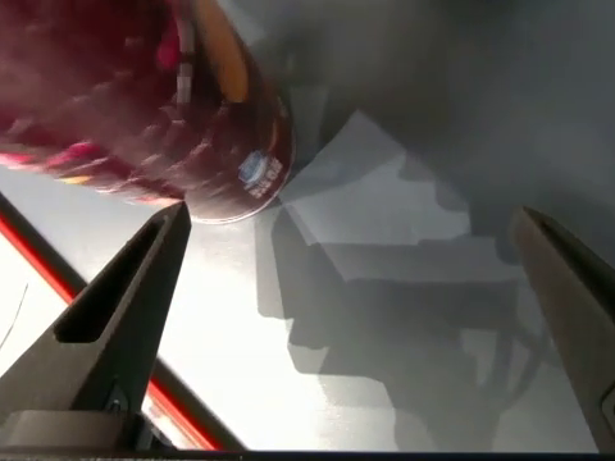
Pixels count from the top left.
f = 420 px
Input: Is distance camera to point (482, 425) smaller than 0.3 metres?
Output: yep
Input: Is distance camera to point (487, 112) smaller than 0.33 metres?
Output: yep
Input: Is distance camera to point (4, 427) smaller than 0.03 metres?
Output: nope
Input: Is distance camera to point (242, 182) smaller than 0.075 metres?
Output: nope
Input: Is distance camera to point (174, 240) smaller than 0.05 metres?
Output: nope
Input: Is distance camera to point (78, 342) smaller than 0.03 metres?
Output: nope
